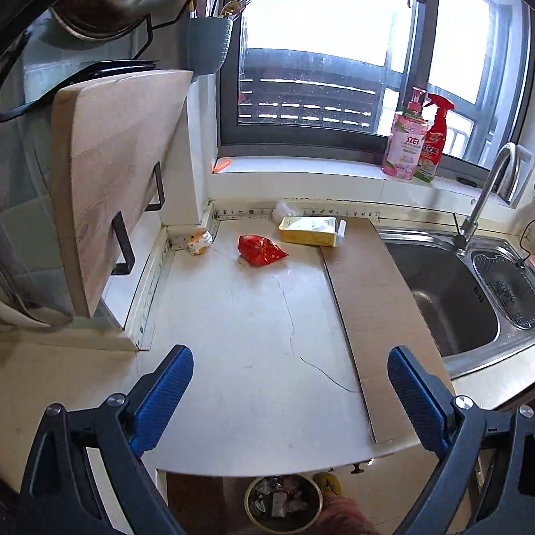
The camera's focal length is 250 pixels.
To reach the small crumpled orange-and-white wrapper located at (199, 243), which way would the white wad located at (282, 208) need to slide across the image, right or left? Left
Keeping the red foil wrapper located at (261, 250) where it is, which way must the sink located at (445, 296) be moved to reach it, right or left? Left
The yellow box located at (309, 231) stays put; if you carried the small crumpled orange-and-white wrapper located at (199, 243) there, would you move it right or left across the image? Right
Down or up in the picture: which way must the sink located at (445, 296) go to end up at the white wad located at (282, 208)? Up
